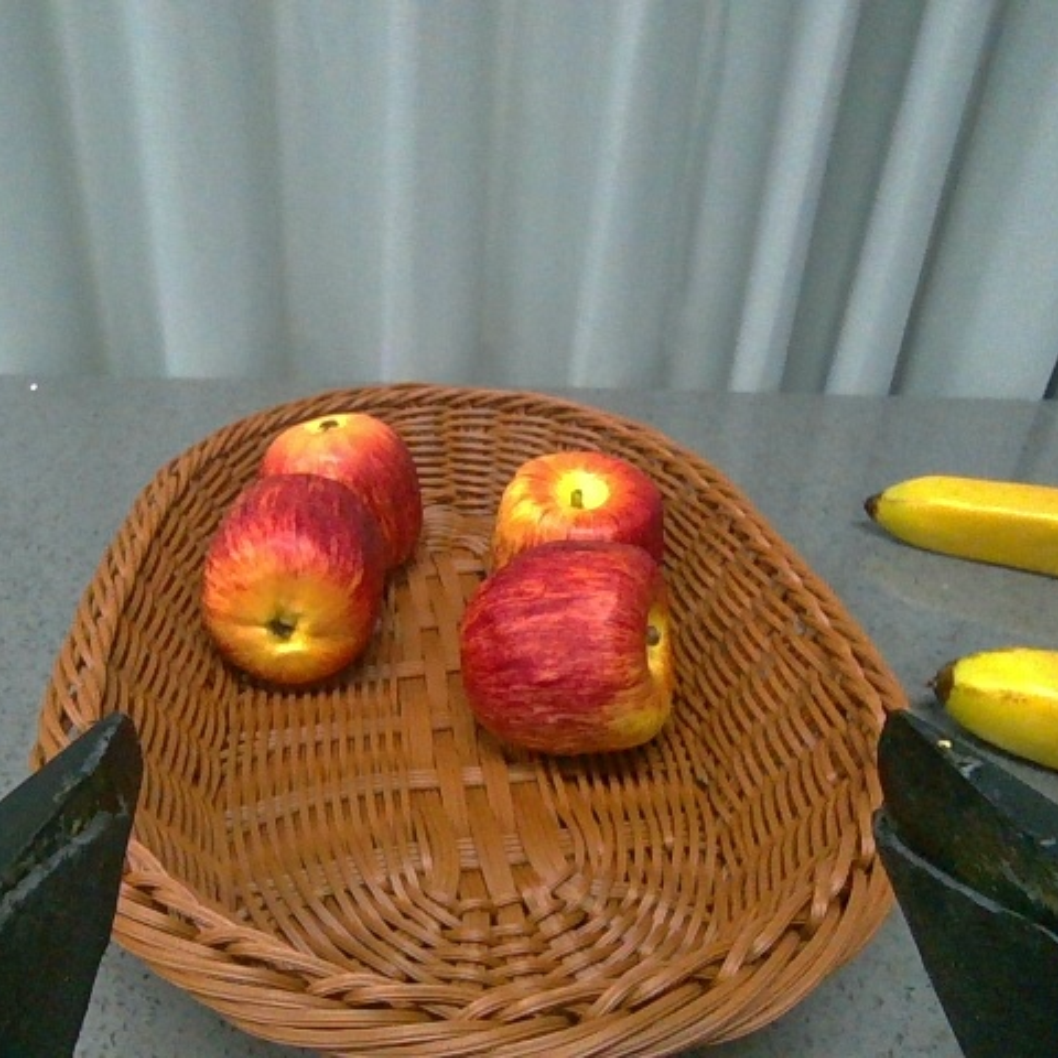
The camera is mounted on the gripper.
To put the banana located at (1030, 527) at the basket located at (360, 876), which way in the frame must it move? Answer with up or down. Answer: Down
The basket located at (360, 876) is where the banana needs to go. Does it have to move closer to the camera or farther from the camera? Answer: Closer
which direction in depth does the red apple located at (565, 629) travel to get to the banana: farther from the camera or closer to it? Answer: Farther
